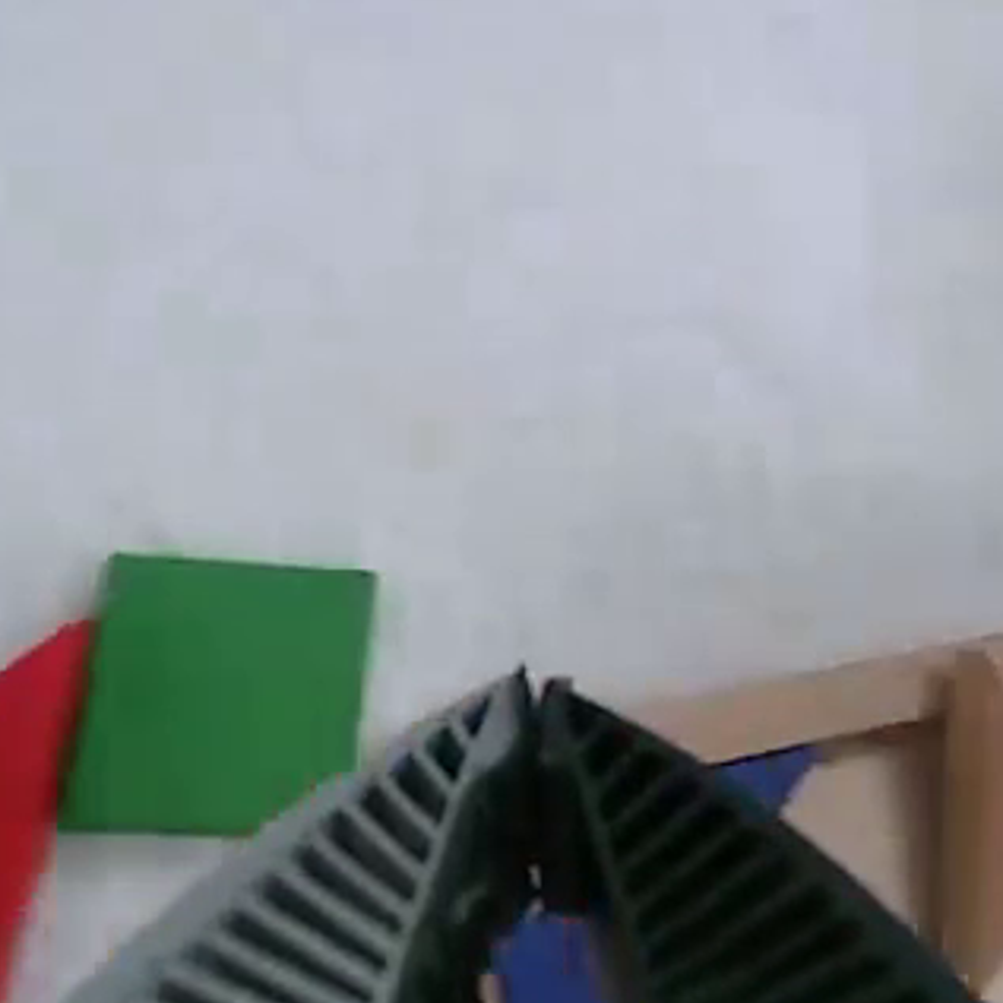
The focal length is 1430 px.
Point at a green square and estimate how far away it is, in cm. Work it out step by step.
Position in the image: (210, 694)
Edges: (87, 690), (361, 713)
Apparent size = sqrt((361 - 87)^2 + (713 - 690)^2) = 275 px
Actual size: about 3.5 cm
Depth = focal length * actual size / apparent size = 1430 * 3.5 / 275 = 18.2 cm
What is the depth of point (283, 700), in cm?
18.4
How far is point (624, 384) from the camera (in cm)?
21.3
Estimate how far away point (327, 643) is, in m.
0.187
